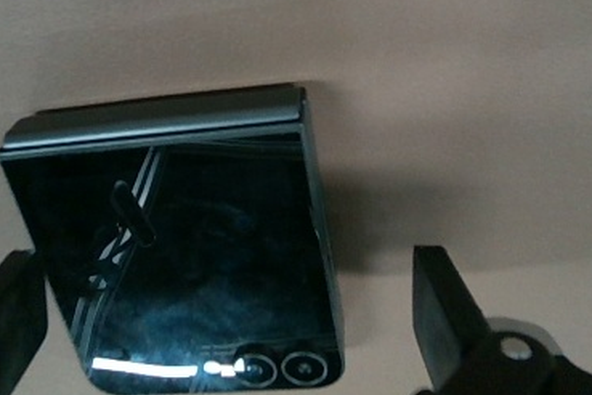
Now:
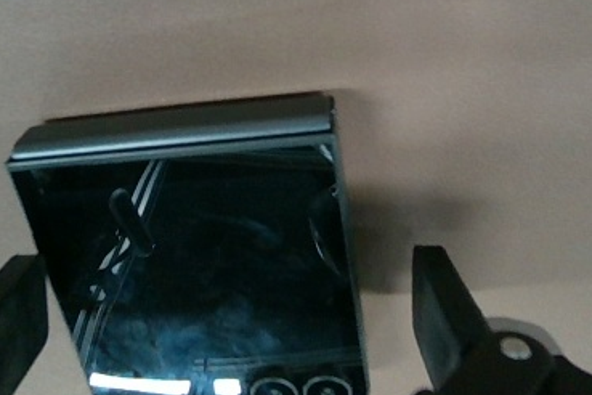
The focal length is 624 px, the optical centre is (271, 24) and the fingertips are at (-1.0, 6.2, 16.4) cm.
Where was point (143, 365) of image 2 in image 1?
[130, 343]
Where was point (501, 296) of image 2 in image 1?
[481, 278]
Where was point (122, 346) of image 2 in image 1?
[110, 324]
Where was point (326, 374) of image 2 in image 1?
[302, 350]
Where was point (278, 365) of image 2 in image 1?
[258, 342]
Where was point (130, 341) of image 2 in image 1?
[118, 319]
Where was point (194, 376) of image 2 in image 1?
[180, 354]
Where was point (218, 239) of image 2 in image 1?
[197, 222]
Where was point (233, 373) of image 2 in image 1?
[216, 350]
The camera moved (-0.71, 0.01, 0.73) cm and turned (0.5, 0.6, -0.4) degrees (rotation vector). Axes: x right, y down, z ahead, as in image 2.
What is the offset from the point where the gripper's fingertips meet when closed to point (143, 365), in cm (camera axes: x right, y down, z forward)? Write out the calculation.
In image 1: (130, 343)
Lens distortion: small
Corrected for the turn = (130, 343) rotated by (-0.5, -0.6, 0.4) degrees = (120, 350)
Shift in x = 120 - 143 = -23 px
Pixels from centre = 120 - 271 = -151 px
Depth = (focal length × move right - pixels from centre × move ahead) / shift = (624 × (-0.71) - (-151) × 0.73) / (-23) = (-443.04 - (-110.23)) / (-23) = -332.81 / (-23) = 14.5 cm
Right of the camera = (x - centre x) × depth / focal length = (143 - 271) × 14.5 / 624 = -3.0 cm
Down from the camera = (y - centre y) × depth / focal length = (365 - 24) × 14.5 / 624 = 7.9 cm
Offset = (right, down, depth) - fingertips = (-3.0, 7.9, 14.5) - (-1.0, 6.2, 16.4) = (-2.0, 1.7, -1.9) cm
If I closed now, would that point be between the fingertips? maybe
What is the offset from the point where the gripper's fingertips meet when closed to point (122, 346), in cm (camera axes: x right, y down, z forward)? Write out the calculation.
In image 1: (110, 324)
Lens distortion: small
Corrected for the turn = (110, 324) rotated by (-0.5, -0.6, 0.4) degrees = (100, 330)
Shift in x = 100 - 122 = -22 px
Pixels from centre = 100 - 271 = -171 px
Depth = (focal length × move right - pixels from centre × move ahead) / shift = (624 × (-0.71) - (-171) × 0.73) / (-22) = (-443.04 - (-124.83)) / (-22) = -318.21 / (-22) = 14.5 cm
Right of the camera = (x - centre x) × depth / focal length = (122 - 271) × 14.5 / 624 = -3.5 cm
Down from the camera = (y - centre y) × depth / focal length = (346 - 24) × 14.5 / 624 = 7.5 cm
Offset = (right, down, depth) - fingertips = (-3.5, 7.5, 14.5) - (-1.0, 6.2, 16.4) = (-2.5, 1.3, -1.9) cm
If I closed now, would that point be between the fingertips? maybe
